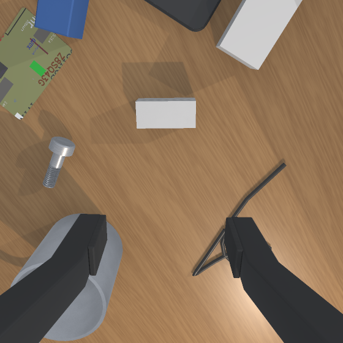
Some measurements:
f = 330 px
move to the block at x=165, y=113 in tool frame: left 0.2 cm, up 1.4 cm, forward 17.0 cm
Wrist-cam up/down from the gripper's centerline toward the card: up
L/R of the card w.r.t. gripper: left
